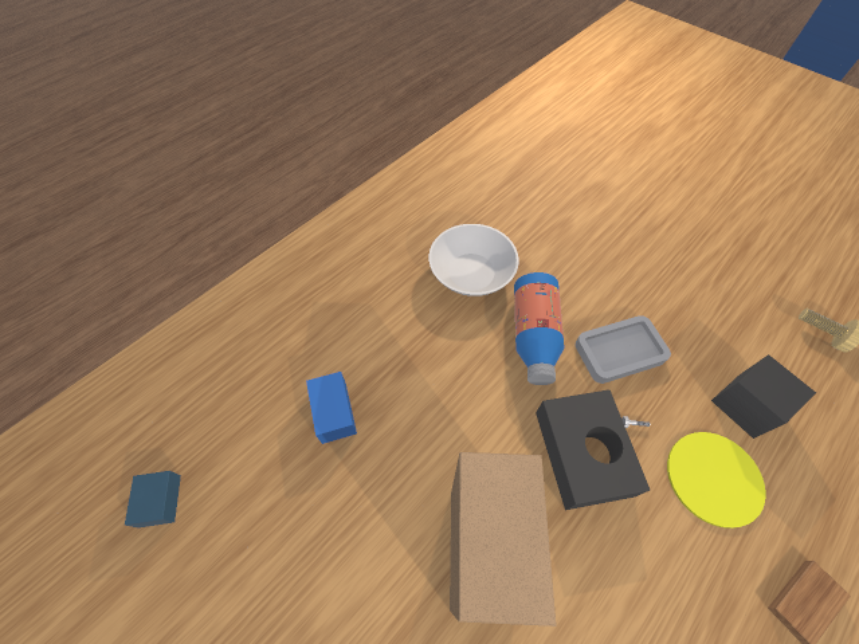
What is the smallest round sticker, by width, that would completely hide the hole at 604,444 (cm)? About 3.7 cm.
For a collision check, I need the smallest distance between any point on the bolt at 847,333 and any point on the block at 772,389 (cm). About 10.8 cm.
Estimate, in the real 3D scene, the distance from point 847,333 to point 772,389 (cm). About 16.1 cm.
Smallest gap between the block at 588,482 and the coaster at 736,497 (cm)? About 4.1 cm.
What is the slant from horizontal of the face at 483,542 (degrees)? About 0 degrees.
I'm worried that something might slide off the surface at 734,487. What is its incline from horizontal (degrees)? About 0 degrees.
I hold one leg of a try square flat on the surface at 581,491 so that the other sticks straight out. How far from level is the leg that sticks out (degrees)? About 90 degrees.
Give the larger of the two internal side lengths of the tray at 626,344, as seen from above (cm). About 7.9 cm.
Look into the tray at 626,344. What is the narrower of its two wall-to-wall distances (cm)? About 4.6 cm.
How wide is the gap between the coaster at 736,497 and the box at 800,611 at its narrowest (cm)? About 5.0 cm.
